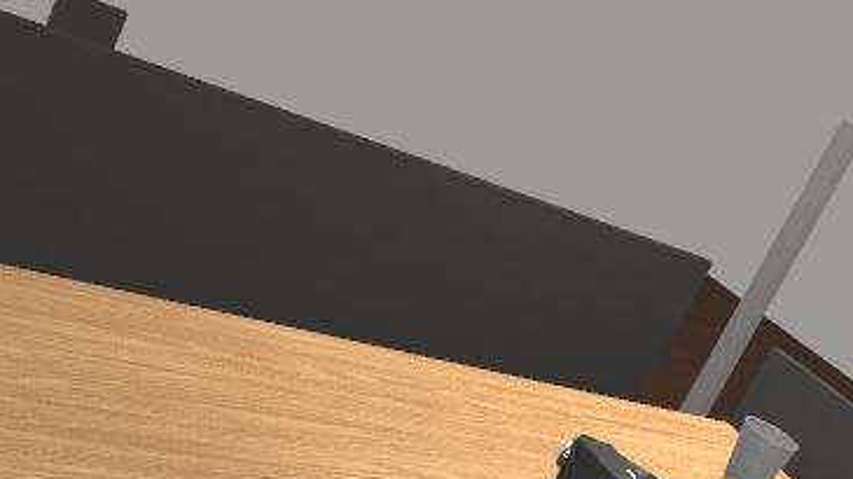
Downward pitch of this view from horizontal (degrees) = 14
